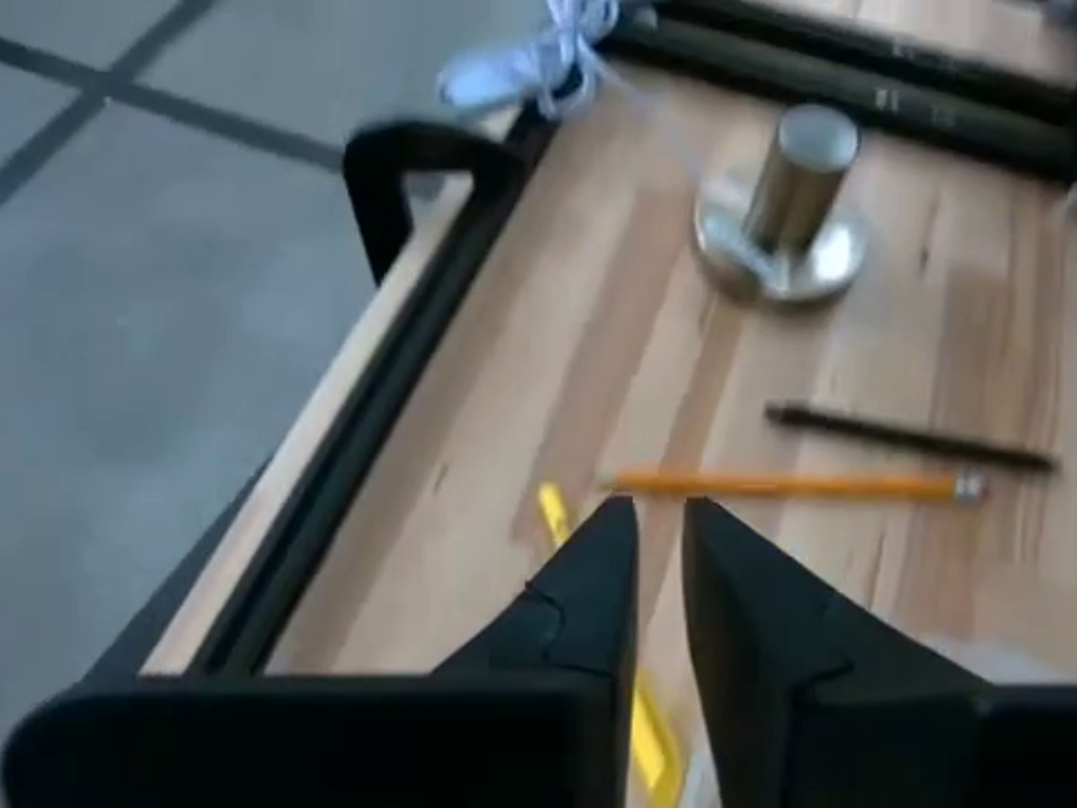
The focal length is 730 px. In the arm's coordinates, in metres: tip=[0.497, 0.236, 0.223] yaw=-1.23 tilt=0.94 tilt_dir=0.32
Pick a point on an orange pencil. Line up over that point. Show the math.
Orange pencil: pixel (790, 485)
Where the gripper would land: (615, 756)
Error right in the image: about 0.083 m
Error up in the image: about 0.117 m
Image right, in the arm's axes = (cos(yaw), sin(yaw)) = (cos(-1.23), sin(-1.23)) = (0.334, -0.942)
Image up, in the arm's axes = (-sin(yaw), cos(yaw)) = (0.942, 0.334)
Move = error right * image right + error up * image up = 0.083 * (0.334, -0.942) + 0.117 * (0.942, 0.334) = (0.138, -0.039) m
New position = tip + move = (0.497, 0.236) + (0.138, -0.039) = (0.635, 0.197) m
Distance to move = sqrt(0.138^2 + (-0.039)^2) = 0.143 m
Lined up already (within 0.02 m)? 0.143 >= 0.02, so no
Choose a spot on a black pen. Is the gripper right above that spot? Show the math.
Black pen: pixel (912, 438)
Where the gripper would land: (615, 756)
Error right in the image: about 0.147 m
Error up in the image: about 0.143 m
Image right, in the arm's axes = (cos(yaw), sin(yaw)) = (cos(-1.23), sin(-1.23)) = (0.334, -0.942)
Image up, in the arm's axes = (-sin(yaw), cos(yaw)) = (0.942, 0.334)
Move = error right * image right + error up * image up = 0.147 * (0.334, -0.942) + 0.143 * (0.942, 0.334) = (0.184, -0.091) m
New position = tip + move = (0.497, 0.236) + (0.184, -0.091) = (0.681, 0.145) m
Distance to move = sqrt(0.184^2 + (-0.091)^2) = 0.205 m
Lined up (within 0.02 m)? 0.205 >= 0.02, so no
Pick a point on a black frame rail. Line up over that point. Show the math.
Black frame rail: pixel (407, 337)
Where the gripper would land: (615, 756)
Error right in the image: about -0.104 m
Error up in the image: about 0.185 m
Image right, in the arm's axes = (cos(yaw), sin(yaw)) = (cos(-1.23), sin(-1.23)) = (0.334, -0.942)
Image up, in the arm's axes = (-sin(yaw), cos(yaw)) = (0.942, 0.334)
Move = error right * image right + error up * image up = -0.104 * (0.334, -0.942) + 0.185 * (0.942, 0.334) = (0.140, 0.160) m
New position = tip + move = (0.497, 0.236) + (0.140, 0.160) = (0.637, 0.396) m
Distance to move = sqrt(0.140^2 + 0.160^2) = 0.213 m
Lined up already (within 0.02 m)? 0.213 >= 0.02, so no
